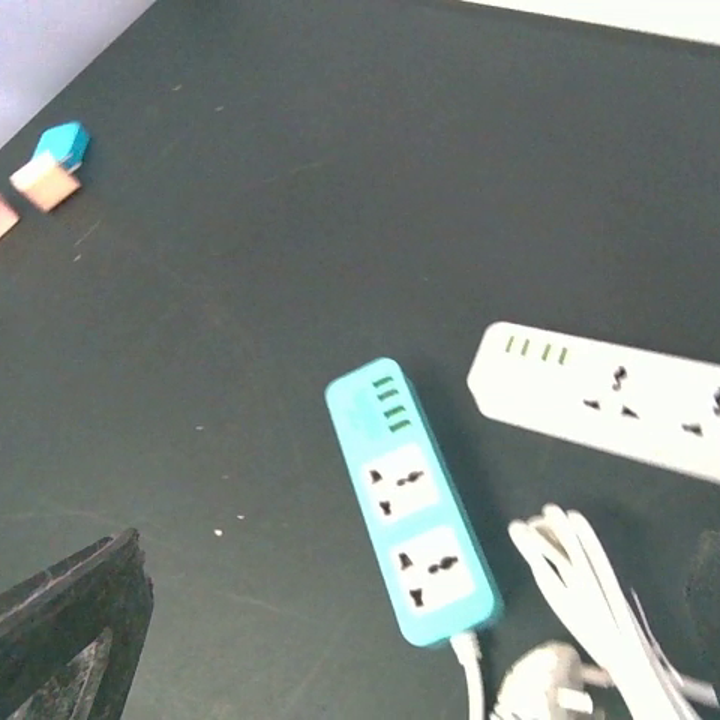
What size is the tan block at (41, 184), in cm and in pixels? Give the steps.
Actual size ≈ 4.5 cm
Edge pixels: (28, 198), (60, 166)
Size in pixels = √((60 - 28)² + (198 - 166)²) = 45 px
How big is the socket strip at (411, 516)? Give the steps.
Actual size ≈ 15.9 cm
Edge pixels: (355, 371), (457, 634)
Size in pixels = √((457 - 355)² + (634 - 371)²) = 282 px
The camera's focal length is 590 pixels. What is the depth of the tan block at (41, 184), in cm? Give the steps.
Distance from the camera = focal length × actual size / size in pixels = 590 × 4.5 / 45 = 59.0 cm
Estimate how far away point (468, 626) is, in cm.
28.4
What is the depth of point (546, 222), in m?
0.419
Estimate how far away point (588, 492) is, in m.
0.327
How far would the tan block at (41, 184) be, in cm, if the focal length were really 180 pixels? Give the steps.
Distance from the camera = focal length × actual size / size in pixels = 180 × 4.5 / 45 = 18.0 cm
